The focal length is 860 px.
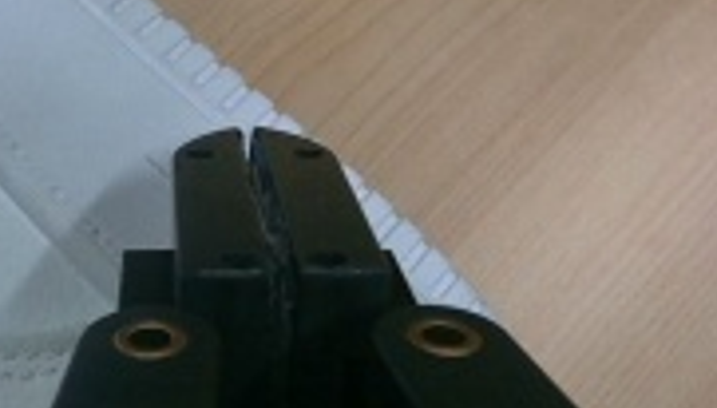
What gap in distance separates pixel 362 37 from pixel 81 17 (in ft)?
0.22

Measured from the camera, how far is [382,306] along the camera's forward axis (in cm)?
8.9

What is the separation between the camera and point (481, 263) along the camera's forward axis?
8.05 inches

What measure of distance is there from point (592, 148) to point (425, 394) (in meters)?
0.15

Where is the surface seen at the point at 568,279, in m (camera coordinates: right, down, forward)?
(0.046, 0.017, 0.209)

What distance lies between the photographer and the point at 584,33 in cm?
22.0

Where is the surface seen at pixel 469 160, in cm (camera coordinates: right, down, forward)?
(2.4, -1.0, 20.7)

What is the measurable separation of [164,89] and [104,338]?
0.352ft

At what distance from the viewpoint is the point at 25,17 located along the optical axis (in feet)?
0.56

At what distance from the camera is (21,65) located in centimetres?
17.1

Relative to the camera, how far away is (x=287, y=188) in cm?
10.7

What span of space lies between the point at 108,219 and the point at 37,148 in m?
0.02

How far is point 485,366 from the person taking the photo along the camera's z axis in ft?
0.26

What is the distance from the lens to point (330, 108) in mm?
201

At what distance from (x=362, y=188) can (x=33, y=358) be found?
81 millimetres

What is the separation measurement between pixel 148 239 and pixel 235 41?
54 mm

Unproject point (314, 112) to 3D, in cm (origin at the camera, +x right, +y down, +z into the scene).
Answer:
(-1.1, -2.1, 20.0)

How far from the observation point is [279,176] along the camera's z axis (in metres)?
0.11
